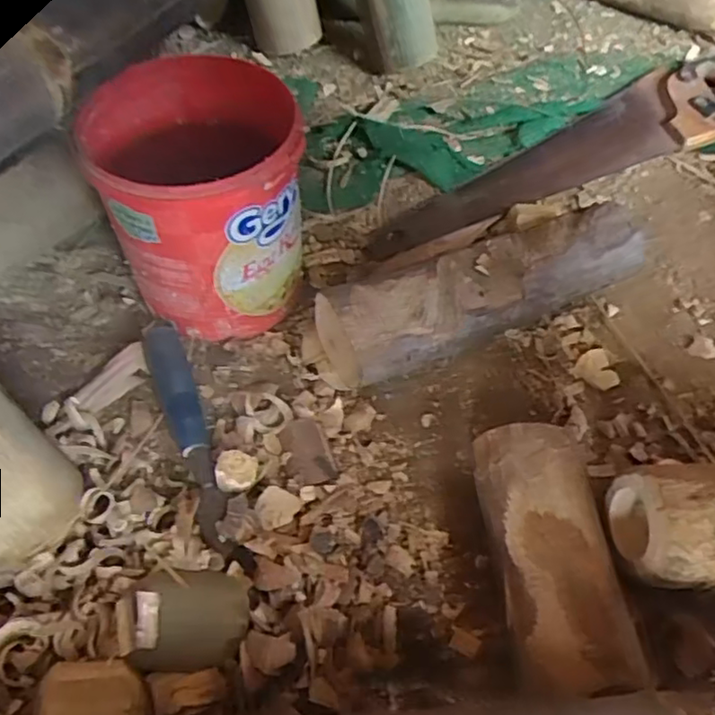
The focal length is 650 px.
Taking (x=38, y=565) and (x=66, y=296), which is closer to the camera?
(x=38, y=565)

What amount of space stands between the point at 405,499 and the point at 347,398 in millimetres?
90

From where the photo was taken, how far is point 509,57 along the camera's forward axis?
2.553 feet

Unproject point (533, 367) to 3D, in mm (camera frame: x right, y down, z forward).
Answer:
(137, 8, 508)

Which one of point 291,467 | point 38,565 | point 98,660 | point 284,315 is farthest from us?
point 284,315

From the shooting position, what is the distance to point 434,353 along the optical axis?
0.47 m

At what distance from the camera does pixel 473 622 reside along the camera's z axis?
39.2cm

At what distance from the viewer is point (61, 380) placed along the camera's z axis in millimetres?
472

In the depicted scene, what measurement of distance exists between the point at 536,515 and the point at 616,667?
0.09 metres

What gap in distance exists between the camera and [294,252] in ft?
1.58

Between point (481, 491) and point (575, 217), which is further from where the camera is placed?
point (575, 217)

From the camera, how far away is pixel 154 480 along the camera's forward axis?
43.1cm

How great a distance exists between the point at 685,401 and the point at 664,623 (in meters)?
0.18

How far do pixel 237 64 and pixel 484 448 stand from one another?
309mm

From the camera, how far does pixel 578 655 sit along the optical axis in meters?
0.34

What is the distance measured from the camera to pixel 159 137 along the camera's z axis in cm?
48.8

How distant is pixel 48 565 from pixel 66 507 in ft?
0.11

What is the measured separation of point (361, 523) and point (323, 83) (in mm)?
510

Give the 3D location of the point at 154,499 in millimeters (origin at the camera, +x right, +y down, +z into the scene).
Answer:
(-128, 89, 408)

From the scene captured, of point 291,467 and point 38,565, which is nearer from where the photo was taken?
point 38,565

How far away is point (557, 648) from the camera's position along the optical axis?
1.125 feet

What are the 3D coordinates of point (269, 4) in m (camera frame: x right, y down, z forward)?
(-0.090, -0.362, 0.666)

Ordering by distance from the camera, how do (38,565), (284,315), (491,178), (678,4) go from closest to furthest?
(38,565) → (284,315) → (491,178) → (678,4)
